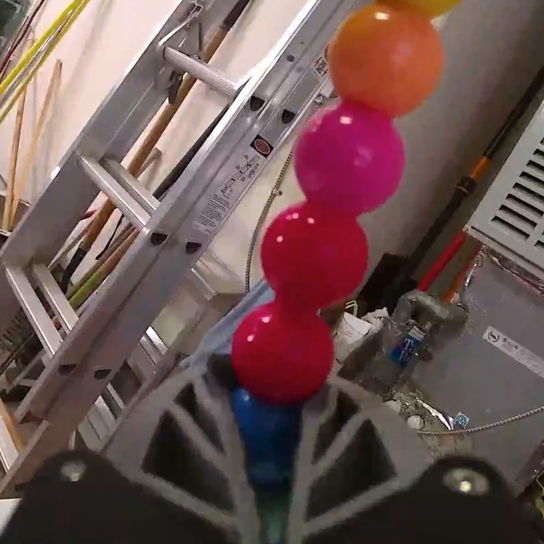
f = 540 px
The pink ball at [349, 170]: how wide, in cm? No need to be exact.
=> About 2 cm.
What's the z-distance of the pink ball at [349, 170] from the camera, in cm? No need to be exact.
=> About 10 cm.
